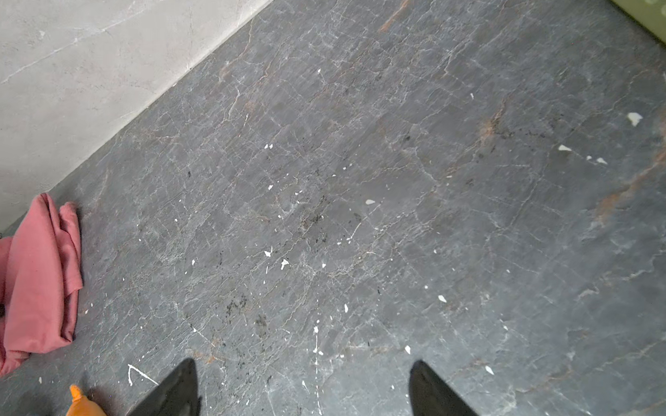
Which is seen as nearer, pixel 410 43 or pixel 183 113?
pixel 410 43

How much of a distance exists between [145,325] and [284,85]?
13.77 inches

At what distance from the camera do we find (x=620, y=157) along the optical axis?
233mm

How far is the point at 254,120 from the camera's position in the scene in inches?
14.07

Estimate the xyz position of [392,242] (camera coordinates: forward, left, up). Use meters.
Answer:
(0.264, -0.055, -0.031)

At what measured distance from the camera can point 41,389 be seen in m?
0.356

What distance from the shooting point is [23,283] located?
0.368 metres

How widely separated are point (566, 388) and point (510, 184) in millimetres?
145

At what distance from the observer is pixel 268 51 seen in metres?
0.382

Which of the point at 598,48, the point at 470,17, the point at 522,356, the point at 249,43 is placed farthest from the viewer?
the point at 249,43

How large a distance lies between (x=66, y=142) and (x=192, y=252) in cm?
36.9

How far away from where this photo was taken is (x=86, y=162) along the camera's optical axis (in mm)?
461

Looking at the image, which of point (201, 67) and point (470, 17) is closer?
point (470, 17)

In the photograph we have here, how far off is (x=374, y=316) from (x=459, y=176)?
14.3cm

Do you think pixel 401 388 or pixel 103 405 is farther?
pixel 103 405

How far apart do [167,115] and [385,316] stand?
43.0 centimetres

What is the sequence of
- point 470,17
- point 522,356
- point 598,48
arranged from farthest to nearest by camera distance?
point 470,17 > point 598,48 > point 522,356

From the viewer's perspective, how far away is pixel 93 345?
346 millimetres

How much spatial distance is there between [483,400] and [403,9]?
372mm

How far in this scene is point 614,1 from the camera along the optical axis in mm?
265

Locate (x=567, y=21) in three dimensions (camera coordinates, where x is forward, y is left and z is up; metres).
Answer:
(0.272, -0.206, 0.155)

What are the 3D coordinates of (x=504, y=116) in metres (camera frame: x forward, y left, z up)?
(0.266, -0.152, 0.077)

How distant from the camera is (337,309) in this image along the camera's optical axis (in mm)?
262
